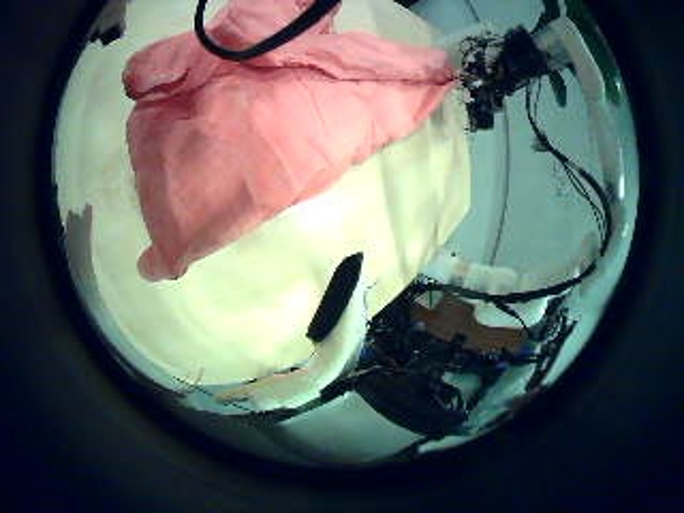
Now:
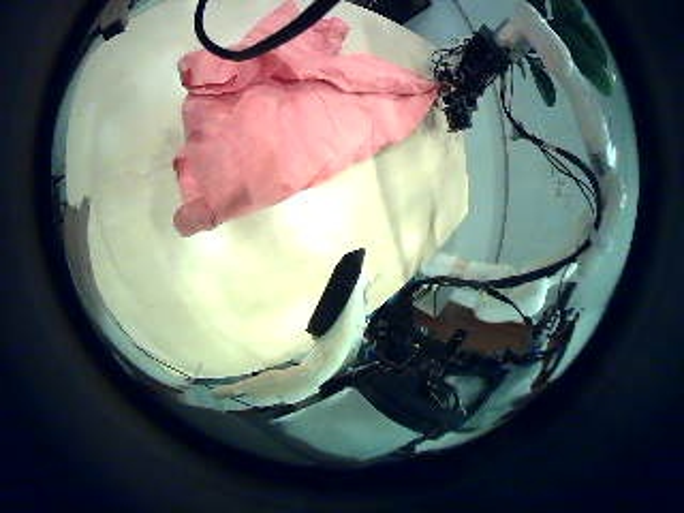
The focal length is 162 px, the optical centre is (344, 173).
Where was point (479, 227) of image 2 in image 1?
[478, 221]
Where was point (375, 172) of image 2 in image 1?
[376, 169]
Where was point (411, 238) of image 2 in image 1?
[413, 240]
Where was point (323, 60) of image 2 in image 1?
[310, 41]
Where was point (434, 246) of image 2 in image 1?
[435, 246]
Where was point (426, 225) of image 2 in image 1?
[428, 227]
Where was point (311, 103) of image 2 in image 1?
[293, 95]
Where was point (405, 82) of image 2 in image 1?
[412, 66]
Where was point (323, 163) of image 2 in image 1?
[313, 173]
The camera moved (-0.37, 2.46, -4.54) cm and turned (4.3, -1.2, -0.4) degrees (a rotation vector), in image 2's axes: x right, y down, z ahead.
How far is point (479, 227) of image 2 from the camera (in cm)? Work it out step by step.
Match in image 1: (478, 221)
Lens distortion: too large to triangulate
Depth by eye: about 94.8 cm
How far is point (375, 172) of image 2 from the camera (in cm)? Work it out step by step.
Match in image 1: (376, 169)
Lens distortion: small
Without the rotation = (376, 169) rotated by (-4.3, 1.2, 0.4) degrees = (380, 181)
Parallax in y = 181 - 172 = 9 px, too small to triangulate
Depth by eye: about 30.9 cm
